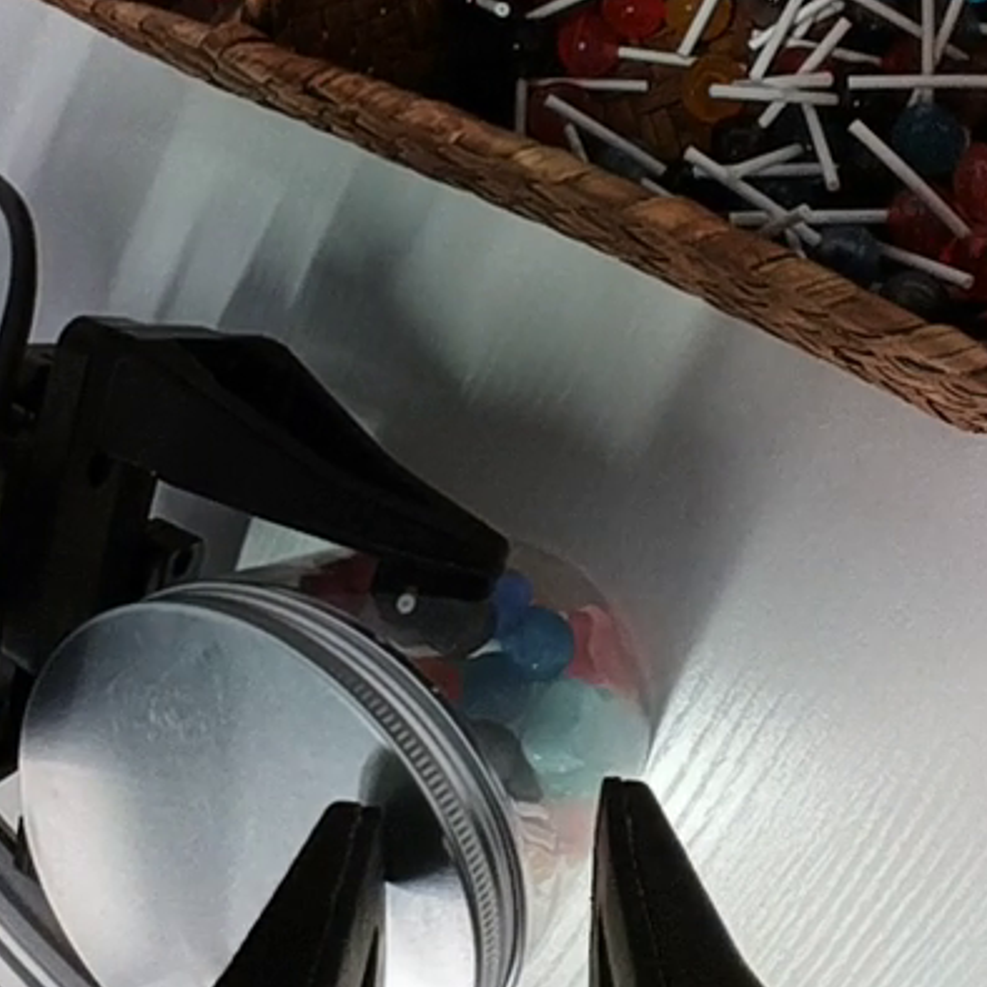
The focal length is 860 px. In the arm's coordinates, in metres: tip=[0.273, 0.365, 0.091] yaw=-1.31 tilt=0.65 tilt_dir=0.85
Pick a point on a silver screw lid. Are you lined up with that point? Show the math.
Silver screw lid: pixel (226, 800)
Spot straight below the gripper: (475, 828)
Gap right in the picture ≈ -0.033 m
Gap up in the picture ≈ 0.000 m
Picture right, in the arm's axes = (cos(yaw), sin(yaw)) = (cos(-1.31), sin(-1.31)) = (0.258, -0.966)
Picture up, in the arm's axes = (-sin(yaw), cos(yaw)) = (0.966, 0.258)
Move = gap right × picture right + gap up × picture up = -0.033 × (0.258, -0.966) + 0.000 × (0.966, 0.258) = (-0.009, 0.032) m
New position = tip + move = (0.273, 0.365) + (-0.009, 0.032) = (0.264, 0.397) m
Distance to move = √((-0.009)² + 0.032²) = 0.033 m
Lined up (within 0.02 m)? 0.033 ≥ 0.02, so no
